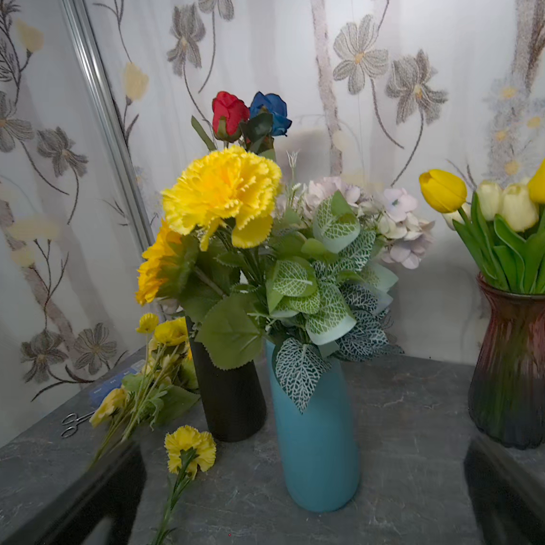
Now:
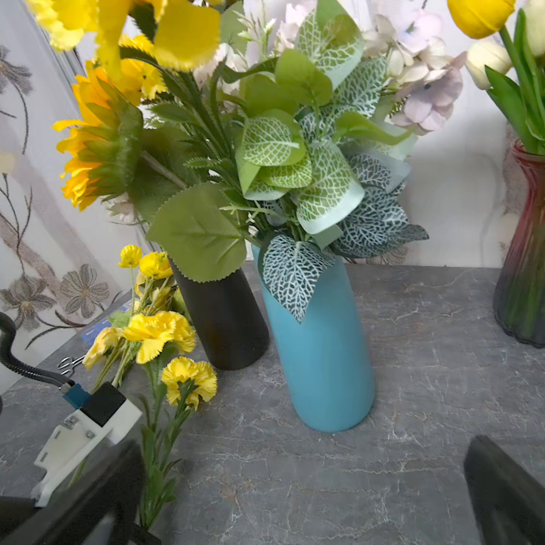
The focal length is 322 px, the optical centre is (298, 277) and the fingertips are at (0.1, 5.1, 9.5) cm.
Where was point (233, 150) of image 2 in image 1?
[264, 279]
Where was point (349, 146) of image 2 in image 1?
[348, 281]
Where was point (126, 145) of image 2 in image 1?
[187, 267]
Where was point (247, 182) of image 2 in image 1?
[273, 305]
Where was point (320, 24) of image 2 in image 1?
[333, 210]
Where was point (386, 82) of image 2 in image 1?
[375, 242]
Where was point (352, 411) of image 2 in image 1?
[338, 494]
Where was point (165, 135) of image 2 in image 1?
[211, 253]
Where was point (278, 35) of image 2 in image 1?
[302, 197]
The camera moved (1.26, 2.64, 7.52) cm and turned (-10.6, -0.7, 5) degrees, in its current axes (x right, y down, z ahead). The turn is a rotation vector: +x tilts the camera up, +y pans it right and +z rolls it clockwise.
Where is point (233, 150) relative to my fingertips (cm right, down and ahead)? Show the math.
Same point in image 1: (264, 279)
Lens distortion: small, but non-square pixels can throw off triangulation
Depth by eye ≈ 22.0 cm
Right of the camera ≈ -4.5 cm
Down from the camera ≈ -8.1 cm
Offset = (right, down, depth) − fingertips = (-4.5, -8.1, 22.0) − (0.1, 5.1, 9.5) = (-4.6, -13.2, 12.5) cm
Between the fingers? no
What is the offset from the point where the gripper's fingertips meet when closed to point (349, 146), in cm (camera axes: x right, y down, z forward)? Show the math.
Same point in image 1: (348, 281)
Lens distortion: small, but non-square pixels can throw off triangulation
Depth by eye ≈ 20.7 cm
Right of the camera ≈ 3.3 cm
Down from the camera ≈ -7.9 cm
Offset = (right, down, depth) − fingertips = (3.3, -7.9, 20.7) − (0.1, 5.1, 9.5) = (3.2, -13.0, 11.2) cm
Between the fingers? no
